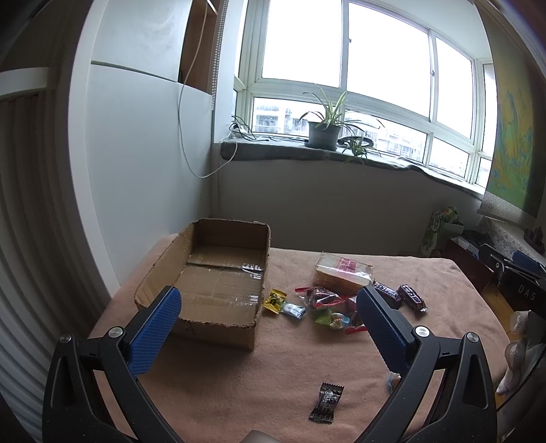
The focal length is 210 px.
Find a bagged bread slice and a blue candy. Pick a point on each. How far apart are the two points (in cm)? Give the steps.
Bagged bread slice: at (342, 273), depth ≈ 35.0 cm
Blue candy: at (293, 310), depth ≈ 30.9 cm
Gap across the image ≈ 10.4 cm
Depth gap = 35.0 - 30.9 = 4.1 cm
Total distance = √(gap across the image² + depth gap²) = √(10.4² + 4.1²) = 11.2 cm
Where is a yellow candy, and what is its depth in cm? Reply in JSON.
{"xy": [275, 300], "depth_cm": 32.6}
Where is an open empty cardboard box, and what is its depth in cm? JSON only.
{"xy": [218, 282], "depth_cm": 35.7}
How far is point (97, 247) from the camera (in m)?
0.251
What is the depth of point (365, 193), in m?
0.843
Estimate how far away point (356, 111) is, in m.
1.342
